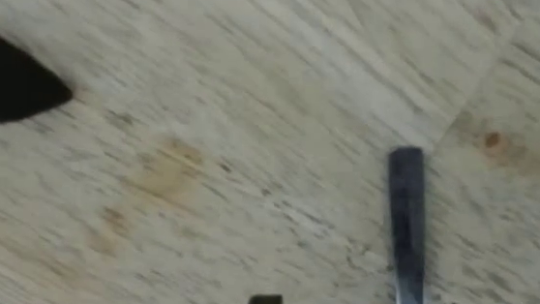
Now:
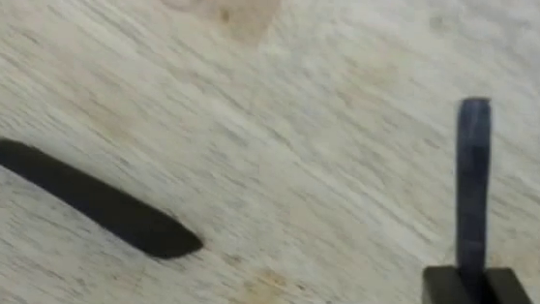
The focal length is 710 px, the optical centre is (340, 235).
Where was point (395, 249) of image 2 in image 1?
[368, 119]
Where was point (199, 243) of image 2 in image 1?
[67, 92]
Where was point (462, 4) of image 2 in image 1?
out of view
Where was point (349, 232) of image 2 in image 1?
[300, 90]
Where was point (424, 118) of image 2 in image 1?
out of view
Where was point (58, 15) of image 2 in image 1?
out of view
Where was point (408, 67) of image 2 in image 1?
out of view
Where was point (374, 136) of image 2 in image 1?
out of view
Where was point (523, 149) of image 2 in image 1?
out of view
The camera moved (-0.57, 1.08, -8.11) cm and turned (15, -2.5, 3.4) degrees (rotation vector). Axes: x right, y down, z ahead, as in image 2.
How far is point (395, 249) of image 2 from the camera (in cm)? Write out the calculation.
In image 1: (368, 119)
Lens distortion: small
Corrected for the turn = (368, 119) rotated by (-15, 2.5, -3.4) degrees = (398, 304)
Shift in y = 304 - 249 = 55 px
Pixels from centre = 304 - 235 = 69 px
Depth = (focal length · move down - pixels from centre · move ahead) / shift = (710 · 1.08 - 69 · (-8.11)) / 55 = (766.8 - (-559.59)) / 55 = 1326.39 / 55 = 24.1 cm
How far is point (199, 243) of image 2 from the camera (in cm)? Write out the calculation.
In image 1: (67, 92)
Lens distortion: small
Corrected for the turn = (67, 92) rotated by (-15, 2.5, -3.4) degrees = (104, 295)
Shift in x = 104 - 199 = -95 px
Pixels from centre = 104 - 340 = -236 px
Depth = (focal length · move right - pixels from centre · move ahead) / shift = (710 · (-0.57) - (-236) · (-8.11)) / (-95) = (-404.7 - 1913.96) / (-95) = -2318.66 / (-95) = 24.4 cm
